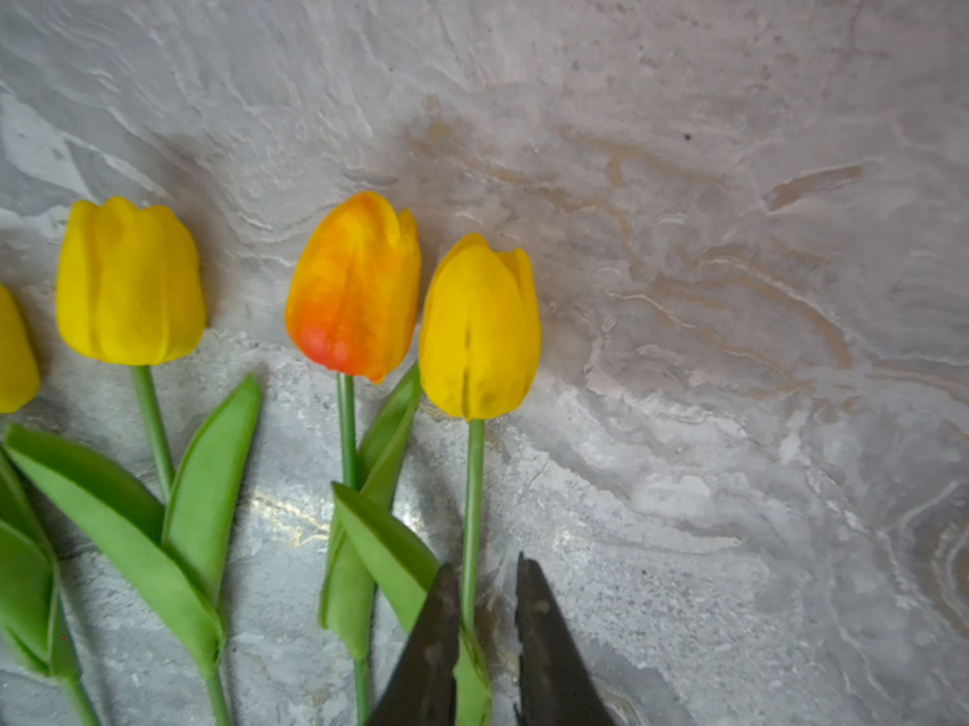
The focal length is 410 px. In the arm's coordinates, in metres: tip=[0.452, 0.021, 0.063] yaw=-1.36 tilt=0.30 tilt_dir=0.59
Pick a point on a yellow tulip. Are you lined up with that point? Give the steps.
Yellow tulip: at (353, 288)
Going straight down, the gripper lands at: (511, 484)
Error right in the image ≈ -0.037 m
Error up in the image ≈ 0.063 m
Image right, in the arm's axes = (cos(yaw), sin(yaw)) = (cos(-1.36), sin(-1.36)) = (0.209, -0.978)
Image up, in the arm's axes = (-sin(yaw), cos(yaw)) = (0.978, 0.209)
Move = error right · image right + error up · image up = -0.037 · (0.209, -0.978) + 0.063 · (0.978, 0.209) = (0.054, 0.049) m
Goal = tip + move = (0.452, 0.021) + (0.054, 0.049) = (0.506, 0.070) m
Distance to move = √(0.054² + 0.049²) = 0.073 m
Lined up (within 0.02 m)? 0.073 ≥ 0.02, so no
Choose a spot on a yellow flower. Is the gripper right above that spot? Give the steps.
Yellow flower: at (481, 321)
Going straight down, the gripper lands at: (511, 484)
Error right in the image ≈ -0.006 m
Error up in the image ≈ 0.055 m
Image right, in the arm's axes = (cos(yaw), sin(yaw)) = (cos(-1.36), sin(-1.36)) = (0.209, -0.978)
Image up, in the arm's axes = (-sin(yaw), cos(yaw)) = (0.978, 0.209)
Move = error right · image right + error up · image up = -0.006 · (0.209, -0.978) + 0.055 · (0.978, 0.209) = (0.053, 0.017) m
Goal = tip + move = (0.452, 0.021) + (0.053, 0.017) = (0.505, 0.038) m
Distance to move = √(0.053² + 0.017²) = 0.056 m
Lined up (within 0.02 m)? 0.056 ≥ 0.02, so no
